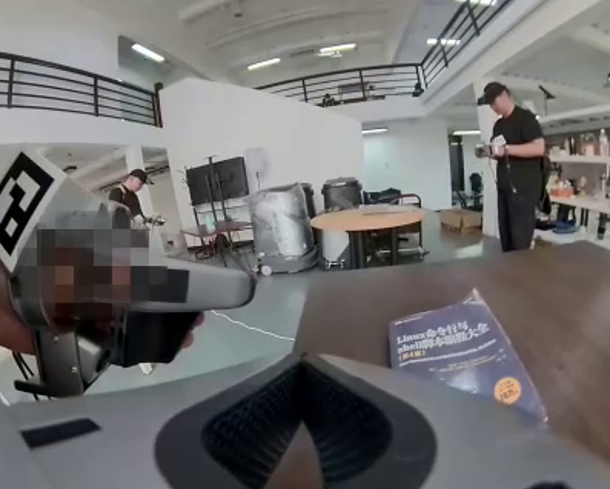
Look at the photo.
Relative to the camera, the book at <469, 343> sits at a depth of 30.5 centimeters.
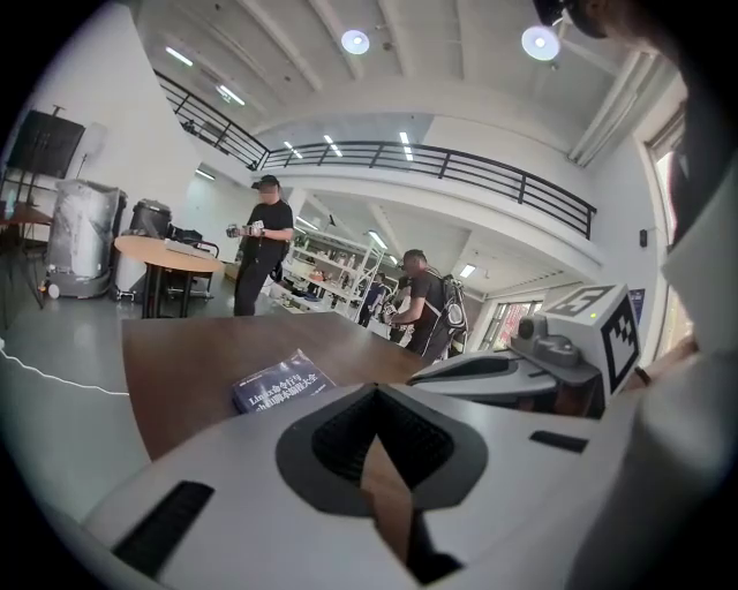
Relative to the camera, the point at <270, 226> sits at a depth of 151.2 centimeters.
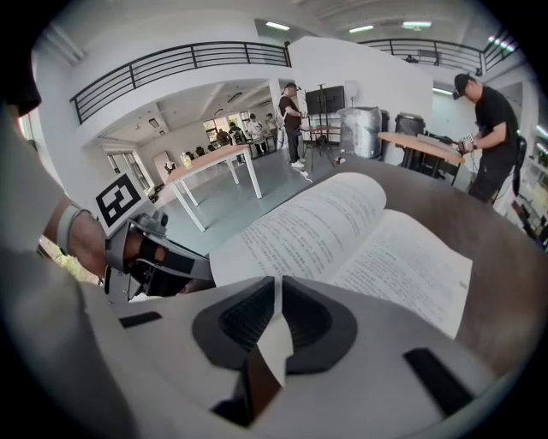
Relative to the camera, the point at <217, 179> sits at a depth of 308.8 centimeters.
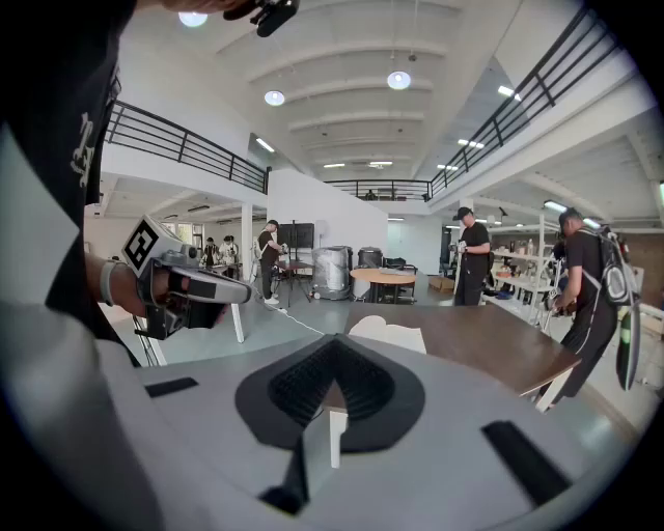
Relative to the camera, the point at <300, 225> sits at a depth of 441.1 centimeters.
